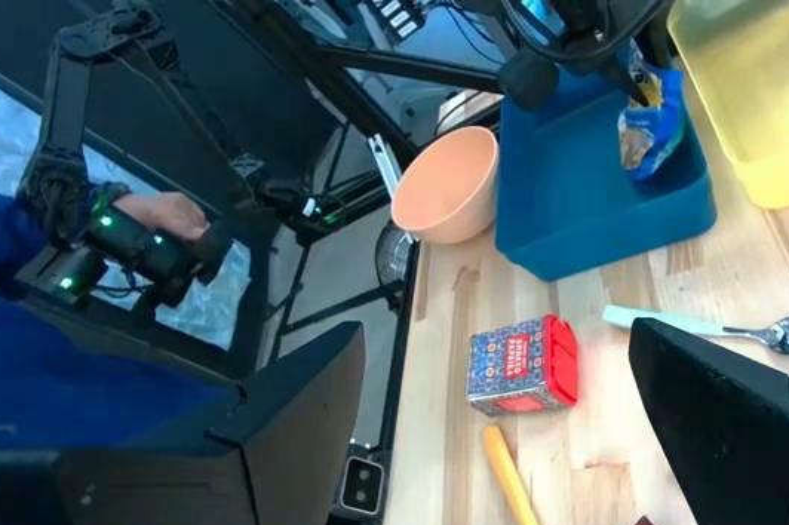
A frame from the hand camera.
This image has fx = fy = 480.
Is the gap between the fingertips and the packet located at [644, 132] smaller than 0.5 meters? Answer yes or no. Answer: yes
